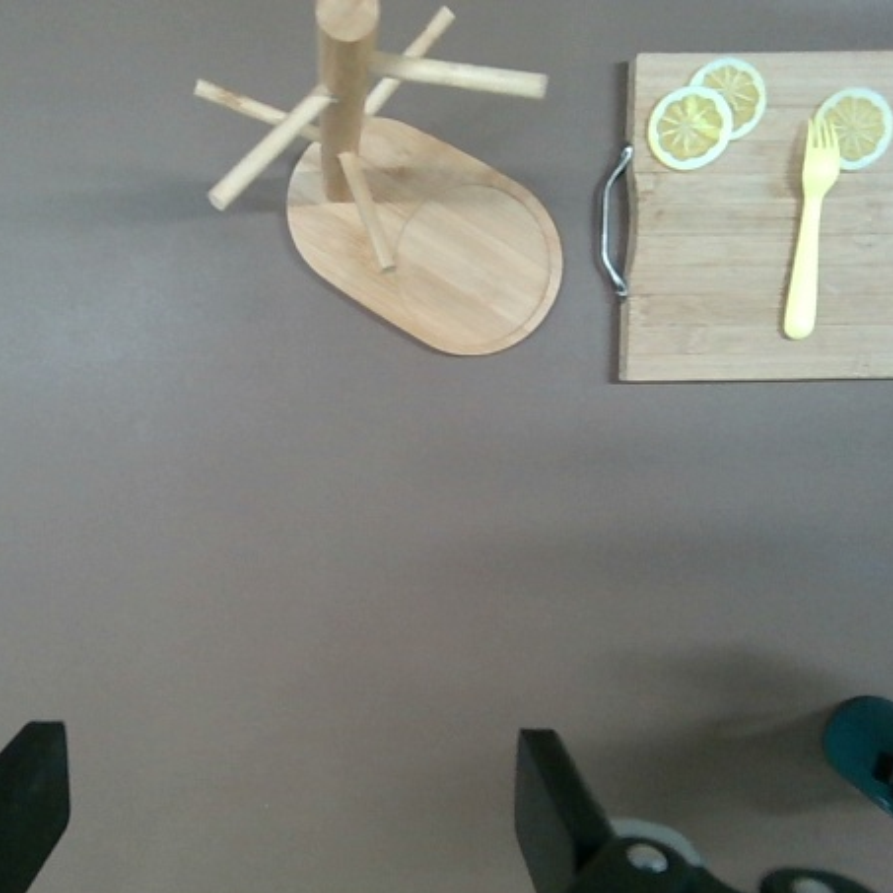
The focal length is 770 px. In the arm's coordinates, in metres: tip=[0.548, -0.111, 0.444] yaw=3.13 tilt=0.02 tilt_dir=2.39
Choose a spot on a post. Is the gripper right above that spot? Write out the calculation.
Post: pixel (338, 60)
Where the gripper would land: (321, 503)
Gap right in the image: about 0.015 m
Gap up in the image: about 0.221 m
Image right, in the arm's axes = (cos(yaw), sin(yaw)) = (cos(3.13), sin(3.13)) = (-1.000, 0.012)
Image up, in the arm's axes = (-sin(yaw), cos(yaw)) = (-0.012, -1.000)
Move = gap right * image right + gap up * image up = 0.015 * (-1.000, 0.012) + 0.221 * (-0.012, -1.000) = (-0.018, -0.221) m
Target = tip + move = (0.548, -0.111) + (-0.018, -0.221) = (0.530, -0.332) m
Length of the move = sqrt((-0.018)^2 + (-0.221)^2) = 0.222 m
Lined up (within 0.02 m)? 0.222 >= 0.02, so no
